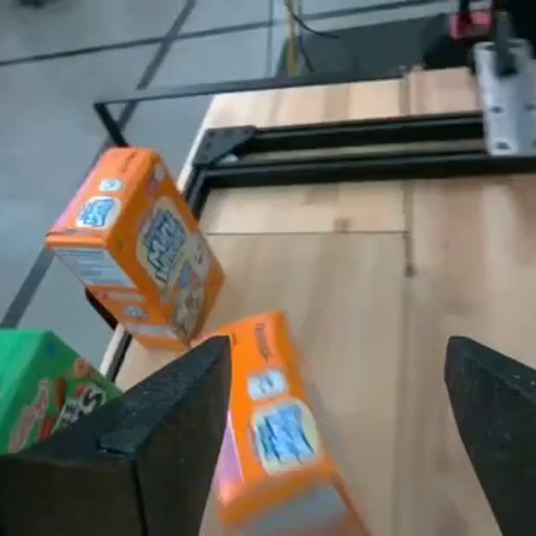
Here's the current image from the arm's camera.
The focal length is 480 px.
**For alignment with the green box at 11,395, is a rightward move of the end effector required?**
no

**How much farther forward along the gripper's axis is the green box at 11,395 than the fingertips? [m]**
roughly 0.077 m

